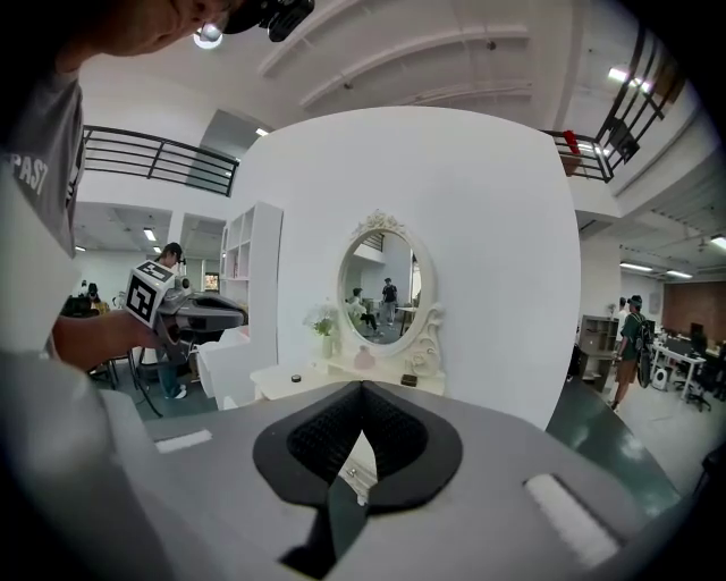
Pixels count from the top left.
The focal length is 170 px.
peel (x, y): No peel in this image.
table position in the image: (x=278, y=379)
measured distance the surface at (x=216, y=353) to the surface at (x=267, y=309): 54.1 cm.
